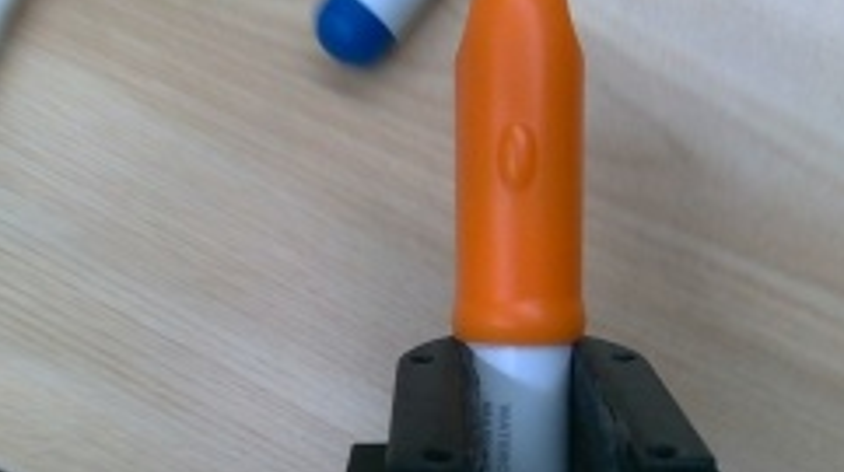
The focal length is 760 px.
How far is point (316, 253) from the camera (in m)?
0.152
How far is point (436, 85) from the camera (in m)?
0.149
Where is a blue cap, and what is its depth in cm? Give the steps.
Position in the image: (355, 36)
Opposite edges: (321, 7), (379, 58)
Apparent size = √((379 − 321)² + (58 − 7)²) = 77 px
Actual size ≈ 1.3 cm
Distance = focal length × actual size ÷ apparent size = 760 × 1.3 ÷ 77 = 12.8 cm
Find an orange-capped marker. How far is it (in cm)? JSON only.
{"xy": [534, 190], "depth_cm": 9.3}
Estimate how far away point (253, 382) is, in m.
0.154
